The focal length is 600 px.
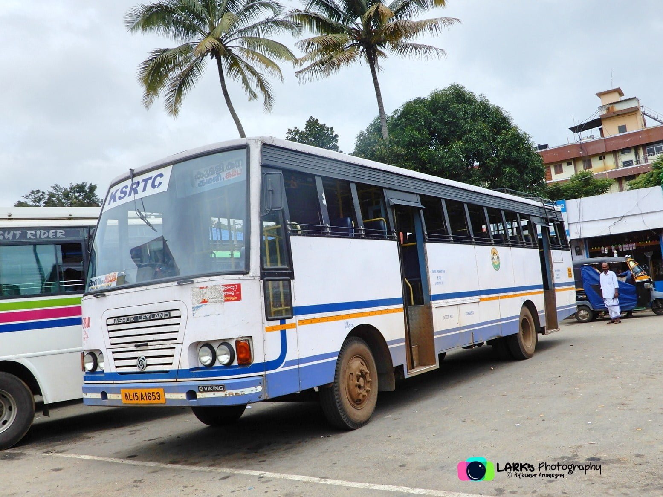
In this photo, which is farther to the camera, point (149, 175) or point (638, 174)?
point (638, 174)

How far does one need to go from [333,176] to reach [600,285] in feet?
45.6

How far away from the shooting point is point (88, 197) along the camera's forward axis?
30203 mm

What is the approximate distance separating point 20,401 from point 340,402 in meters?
4.30

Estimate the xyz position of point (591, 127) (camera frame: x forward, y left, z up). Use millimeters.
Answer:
(59281, -25833, 12048)

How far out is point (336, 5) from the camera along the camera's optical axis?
21.7m

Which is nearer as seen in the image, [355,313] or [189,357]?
[189,357]

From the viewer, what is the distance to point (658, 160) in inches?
1479

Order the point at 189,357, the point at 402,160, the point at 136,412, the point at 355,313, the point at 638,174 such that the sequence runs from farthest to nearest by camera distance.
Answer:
the point at 638,174, the point at 402,160, the point at 136,412, the point at 355,313, the point at 189,357

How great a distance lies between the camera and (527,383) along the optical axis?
29.3 feet

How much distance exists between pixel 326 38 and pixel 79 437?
15.6 metres

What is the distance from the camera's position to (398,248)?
26.7 ft

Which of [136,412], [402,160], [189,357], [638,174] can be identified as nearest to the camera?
[189,357]

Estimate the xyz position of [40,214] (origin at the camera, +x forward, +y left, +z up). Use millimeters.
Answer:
(8703, 4240, 500)

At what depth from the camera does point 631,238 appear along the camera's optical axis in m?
26.0

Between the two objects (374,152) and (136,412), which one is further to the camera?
(374,152)

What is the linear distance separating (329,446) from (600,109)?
198 feet

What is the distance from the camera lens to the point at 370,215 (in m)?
7.75

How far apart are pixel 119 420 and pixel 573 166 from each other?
52039 mm

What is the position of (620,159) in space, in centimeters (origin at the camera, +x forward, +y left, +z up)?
(5181, -2510, 775)

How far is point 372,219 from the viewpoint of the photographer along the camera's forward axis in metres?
7.73

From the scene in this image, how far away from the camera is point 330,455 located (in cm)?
586

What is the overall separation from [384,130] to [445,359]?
10.4 metres
